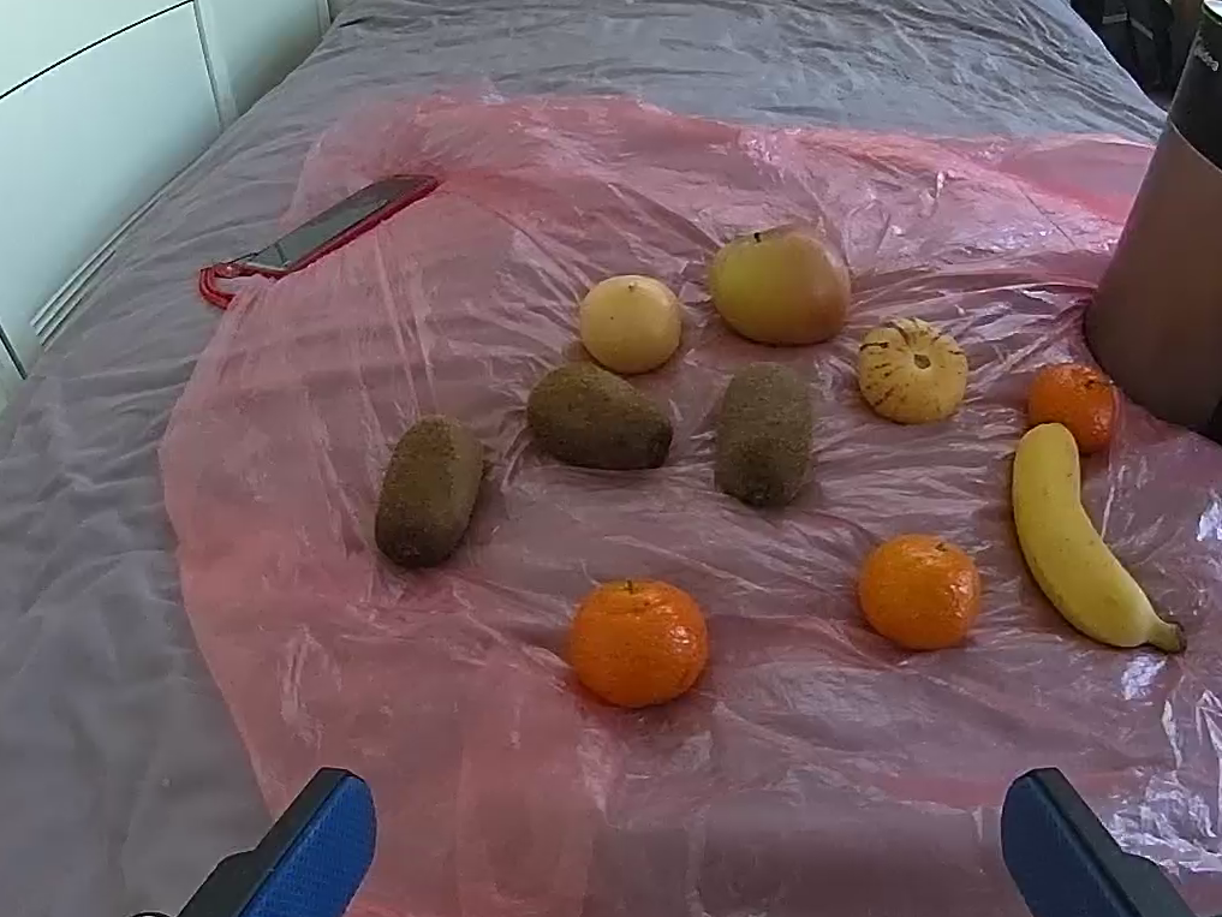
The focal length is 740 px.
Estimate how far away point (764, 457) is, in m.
0.293
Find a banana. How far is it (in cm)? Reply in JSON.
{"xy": [1083, 539], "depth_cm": 26.6}
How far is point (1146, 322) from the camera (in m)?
0.343
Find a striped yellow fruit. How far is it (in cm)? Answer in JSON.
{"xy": [911, 370], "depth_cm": 32.1}
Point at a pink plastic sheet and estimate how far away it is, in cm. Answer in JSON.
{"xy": [680, 833], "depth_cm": 19.8}
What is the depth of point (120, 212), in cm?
76.6
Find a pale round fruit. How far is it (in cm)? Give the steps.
Pixel: (632, 322)
Opposite edges: (578, 325), (683, 325)
Size in the image = 683 - 578 = 105 px
Physical size: about 5.1 cm
Distance = focal length * physical size / size in the image = 740 * 5.1 / 105 = 35.9 cm
